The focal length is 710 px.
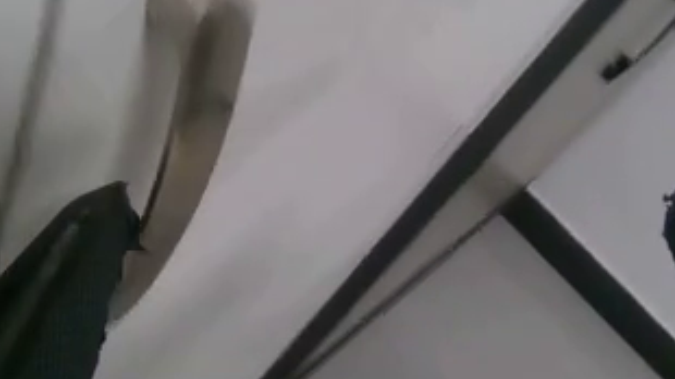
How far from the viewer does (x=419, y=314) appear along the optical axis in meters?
1.068

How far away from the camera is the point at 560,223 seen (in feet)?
4.055

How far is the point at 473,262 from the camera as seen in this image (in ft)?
3.894

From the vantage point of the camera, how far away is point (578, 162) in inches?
46.80

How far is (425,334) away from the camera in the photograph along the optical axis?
105.6 centimetres

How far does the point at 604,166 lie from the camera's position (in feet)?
3.825

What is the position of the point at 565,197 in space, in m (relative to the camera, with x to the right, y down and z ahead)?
(0.391, 0.013, 1.222)

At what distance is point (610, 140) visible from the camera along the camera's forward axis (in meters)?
1.147

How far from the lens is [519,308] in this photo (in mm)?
1179

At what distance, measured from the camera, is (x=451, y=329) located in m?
1.083
